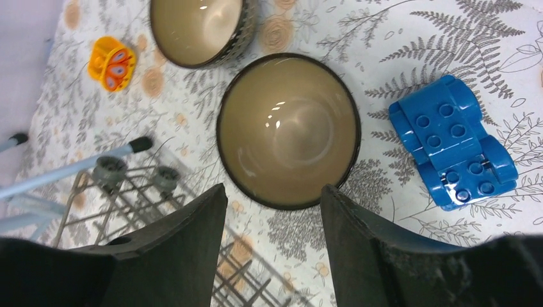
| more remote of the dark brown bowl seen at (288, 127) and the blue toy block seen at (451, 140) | dark brown bowl |
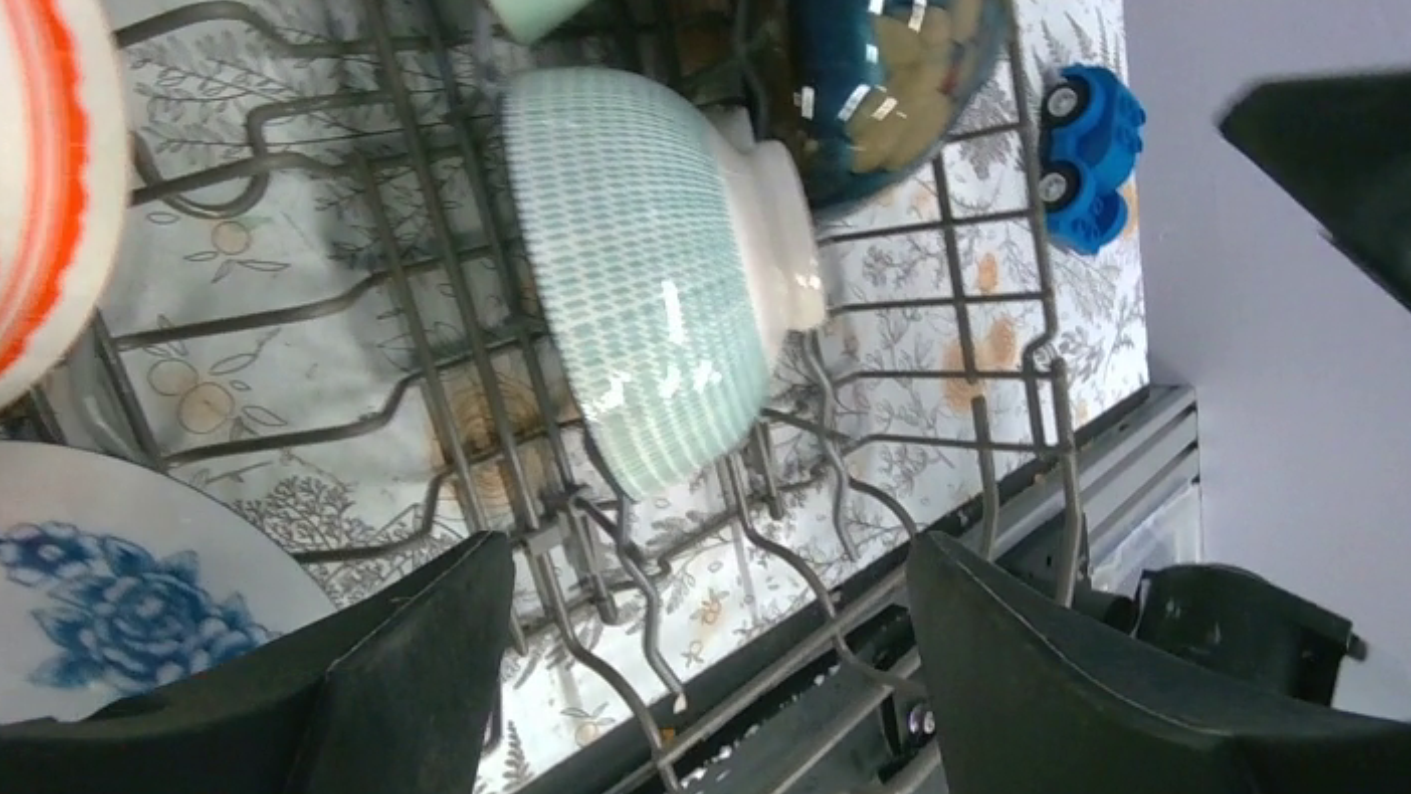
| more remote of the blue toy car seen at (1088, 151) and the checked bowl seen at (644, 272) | blue toy car |
